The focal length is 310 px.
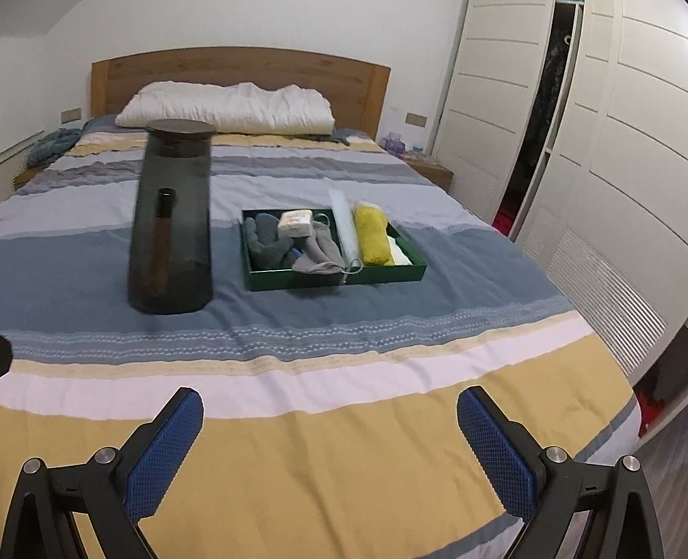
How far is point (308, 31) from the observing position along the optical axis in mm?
1459

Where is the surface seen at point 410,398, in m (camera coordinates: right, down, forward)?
(0.087, 0.152, 0.378)

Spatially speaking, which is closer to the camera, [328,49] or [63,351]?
[63,351]

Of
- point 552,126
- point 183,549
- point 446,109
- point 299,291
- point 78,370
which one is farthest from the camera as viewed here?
point 446,109

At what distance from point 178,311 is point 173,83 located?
1.571 m

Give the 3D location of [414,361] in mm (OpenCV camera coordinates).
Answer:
(101, 116, 431)

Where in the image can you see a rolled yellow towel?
(372, 234)

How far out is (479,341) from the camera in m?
0.496

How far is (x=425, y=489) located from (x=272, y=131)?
4.978 feet

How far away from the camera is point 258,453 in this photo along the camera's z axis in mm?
279

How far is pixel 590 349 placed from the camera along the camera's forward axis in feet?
1.810

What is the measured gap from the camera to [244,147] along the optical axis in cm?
119.2

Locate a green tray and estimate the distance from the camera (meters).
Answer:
[376,274], 0.554 meters

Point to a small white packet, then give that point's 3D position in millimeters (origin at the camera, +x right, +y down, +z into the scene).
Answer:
(295, 223), at (-84, -99, 544)

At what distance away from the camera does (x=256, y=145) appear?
1.243 metres

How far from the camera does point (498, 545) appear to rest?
22.3 cm

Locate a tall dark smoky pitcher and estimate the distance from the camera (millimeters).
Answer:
[172,225], 363 millimeters

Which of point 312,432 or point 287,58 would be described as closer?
point 312,432

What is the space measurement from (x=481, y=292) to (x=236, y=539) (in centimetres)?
60.5

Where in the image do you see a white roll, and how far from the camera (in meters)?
(343, 223), 0.649 meters

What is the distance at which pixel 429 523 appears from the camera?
0.246m

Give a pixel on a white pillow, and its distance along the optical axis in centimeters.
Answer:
(225, 107), 126.4 centimeters

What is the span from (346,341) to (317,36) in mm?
1907
